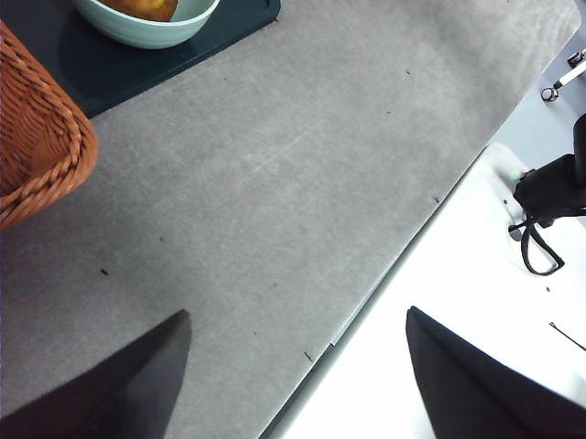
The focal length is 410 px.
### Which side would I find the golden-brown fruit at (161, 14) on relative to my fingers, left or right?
left

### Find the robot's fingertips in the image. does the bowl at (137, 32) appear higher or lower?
higher

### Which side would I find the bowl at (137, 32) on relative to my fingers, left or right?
left

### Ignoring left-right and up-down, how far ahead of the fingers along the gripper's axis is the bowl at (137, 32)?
about 225 millimetres

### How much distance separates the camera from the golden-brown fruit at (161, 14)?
about 328 millimetres

